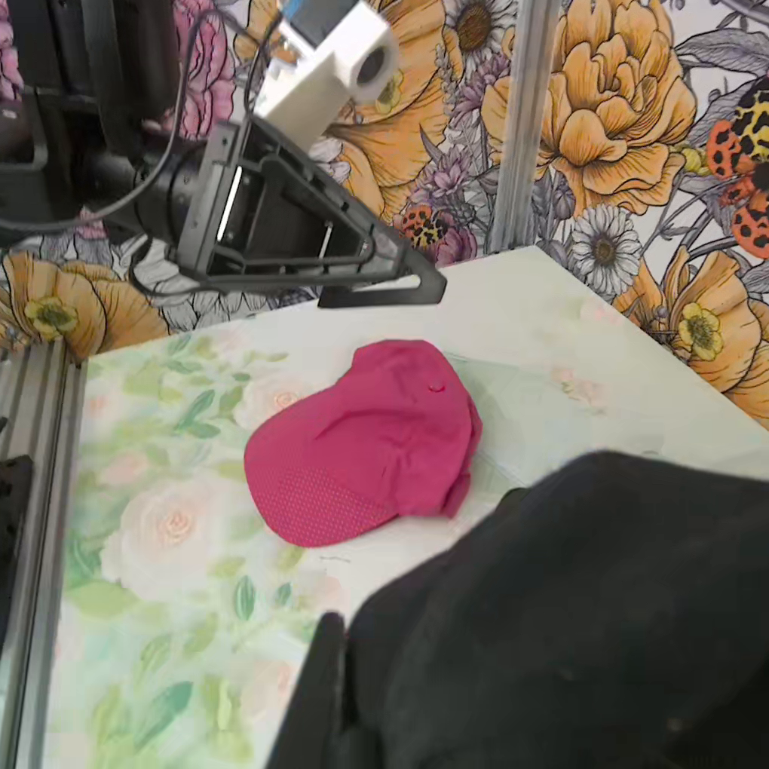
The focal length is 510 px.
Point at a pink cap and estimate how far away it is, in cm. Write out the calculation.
Pixel: (362, 456)
Edges: (245, 468), (477, 415)
Size in pixels = √((477 - 245)² + (468 - 415)²) = 238 px
Real size ≈ 22.7 cm
Distance from the camera = focal length × real size / size in pixels = 510 × 22.7 / 238 = 48.6 cm
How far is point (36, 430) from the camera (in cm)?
56.7
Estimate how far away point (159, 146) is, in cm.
26.1
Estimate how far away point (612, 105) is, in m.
0.62
